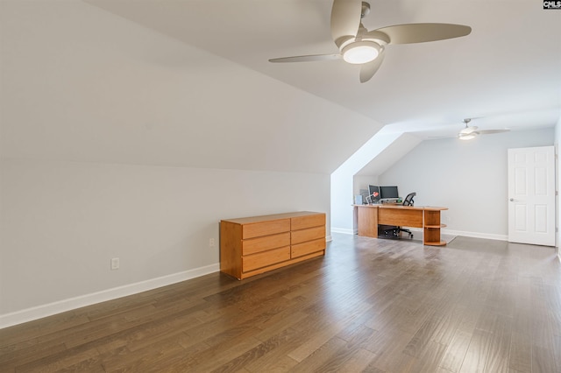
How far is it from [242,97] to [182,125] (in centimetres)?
75

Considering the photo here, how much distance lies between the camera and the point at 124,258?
10.1ft

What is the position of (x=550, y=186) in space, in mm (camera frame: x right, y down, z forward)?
(5385, -9, 5371)

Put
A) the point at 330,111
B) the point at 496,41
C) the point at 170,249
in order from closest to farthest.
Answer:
the point at 496,41 < the point at 170,249 < the point at 330,111

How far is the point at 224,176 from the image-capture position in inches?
159

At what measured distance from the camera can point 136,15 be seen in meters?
1.91

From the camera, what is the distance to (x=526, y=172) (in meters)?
5.64

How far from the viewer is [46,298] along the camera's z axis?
8.57ft

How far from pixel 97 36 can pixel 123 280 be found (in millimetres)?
2465

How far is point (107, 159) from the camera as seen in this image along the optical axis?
292cm

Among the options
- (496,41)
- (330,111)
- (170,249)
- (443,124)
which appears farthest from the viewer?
(443,124)

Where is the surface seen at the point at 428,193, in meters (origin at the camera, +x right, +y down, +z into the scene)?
(3.91, 0.20, 7.14)

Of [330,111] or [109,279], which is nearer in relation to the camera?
[109,279]

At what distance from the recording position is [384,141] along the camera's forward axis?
6.36 meters

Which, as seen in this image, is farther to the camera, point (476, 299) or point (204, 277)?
point (204, 277)

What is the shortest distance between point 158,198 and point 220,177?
94 cm

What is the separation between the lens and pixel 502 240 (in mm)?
6004

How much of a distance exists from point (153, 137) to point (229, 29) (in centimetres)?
150

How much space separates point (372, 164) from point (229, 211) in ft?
14.1

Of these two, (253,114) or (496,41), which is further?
(253,114)

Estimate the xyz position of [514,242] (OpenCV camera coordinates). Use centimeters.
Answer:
(503, 119, 579)

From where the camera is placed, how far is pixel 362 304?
2.85 metres

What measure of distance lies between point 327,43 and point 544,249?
19.8 ft
